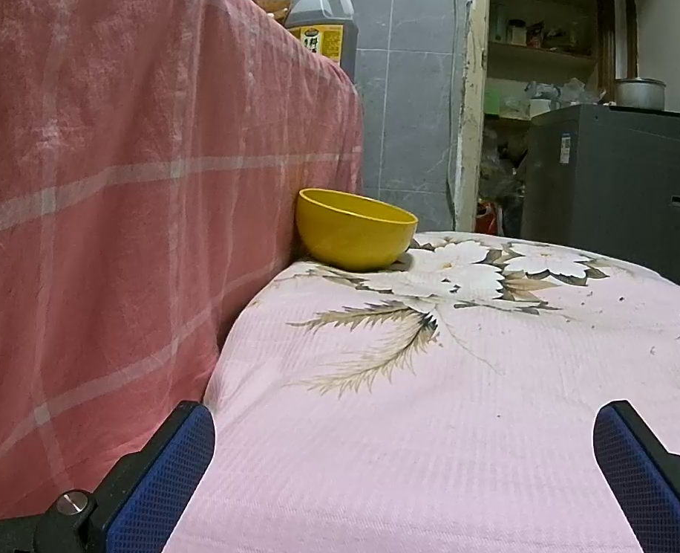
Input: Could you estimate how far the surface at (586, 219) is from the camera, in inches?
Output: 46.6 inches.
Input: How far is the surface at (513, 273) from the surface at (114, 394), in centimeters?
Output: 39.8 centimeters.
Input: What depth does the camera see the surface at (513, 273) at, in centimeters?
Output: 46.3 centimeters.
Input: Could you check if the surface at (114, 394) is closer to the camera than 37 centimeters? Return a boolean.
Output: True
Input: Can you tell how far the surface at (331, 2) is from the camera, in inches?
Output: 28.9 inches.
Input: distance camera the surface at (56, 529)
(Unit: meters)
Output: 0.061 meters.
